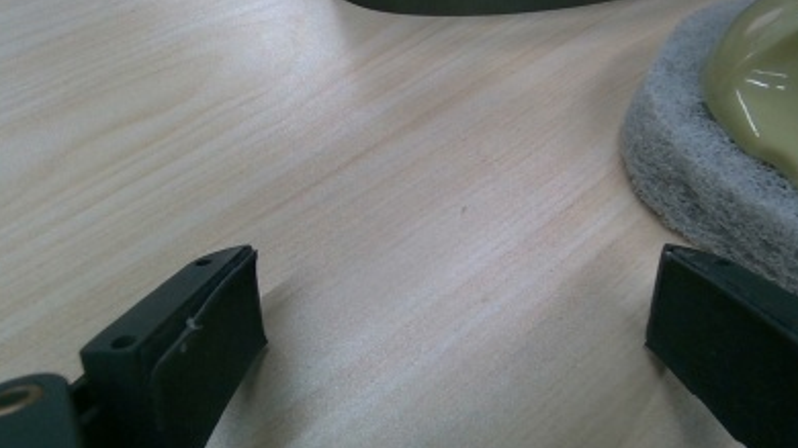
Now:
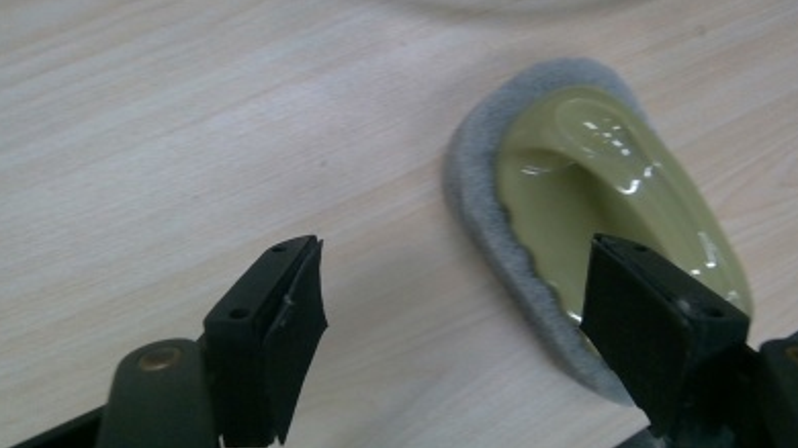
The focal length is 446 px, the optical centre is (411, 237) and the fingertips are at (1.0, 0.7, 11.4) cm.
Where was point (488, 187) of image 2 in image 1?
[723, 143]
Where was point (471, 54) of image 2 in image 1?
[596, 62]
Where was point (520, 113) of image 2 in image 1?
[710, 52]
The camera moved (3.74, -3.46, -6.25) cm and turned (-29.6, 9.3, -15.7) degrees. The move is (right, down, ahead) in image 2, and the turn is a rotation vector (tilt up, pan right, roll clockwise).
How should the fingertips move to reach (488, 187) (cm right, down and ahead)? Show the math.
Same point in image 1: (723, 143)
Lens distortion: small
Corrected for the turn = (723, 143) rotated by (29.6, -9.3, 15.7) degrees = (725, -22)
Disparity in x = 725 - 488 = 237 px
Pixels from centre = 725 - 411 = 314 px
Depth = (focal length * move right - pixels from centre * move ahead) / disparity = (446 * 3.74 - 314 * (-6.25)) / 237 = (1668.04 - (-1962.5)) / 237 = 3630.54 / 237 = 15.3 cm
Right of the camera = (x - centre x) * depth / focal length = (488 - 411) * 15.3 / 446 = 2.6 cm
Down from the camera = (y - centre y) * depth / focal length = (187 - 237) * 15.3 / 446 = -1.7 cm
From the fingertips = (right, down, depth) - fingertips = (2.6, -1.7, 15.3) - (1.0, 0.7, 11.4) = (1.6, -2.4, 3.9) cm
Would closing now pinch that exact spot? no
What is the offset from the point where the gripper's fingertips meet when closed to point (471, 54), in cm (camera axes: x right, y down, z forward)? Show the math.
Same point in image 1: (596, 62)
Lens distortion: small
Corrected for the turn = (596, 62) rotated by (29.6, -9.3, 15.7) degrees = (659, -196)
Disparity in y = -196 - 54 = -250 px
Pixels from centre = -196 - 237 = -433 px
Depth = (focal length * move down - pixels from centre * move ahead) / disparity = (446 * (-3.46) - (-433) * (-6.25)) / (-250) = (-1543.16 - 2706.25) / (-250) = -4249.41 / (-250) = 17.0 cm
Right of the camera = (x - centre x) * depth / focal length = (471 - 411) * 17.0 / 446 = 2.3 cm
Down from the camera = (y - centre y) * depth / focal length = (54 - 237) * 17.0 / 446 = -7.0 cm
From the fingertips = (right, down, depth) - fingertips = (2.3, -7.0, 17.0) - (1.0, 0.7, 11.4) = (1.3, -7.7, 5.6) cm
Would closing now pinch that exact spot? no
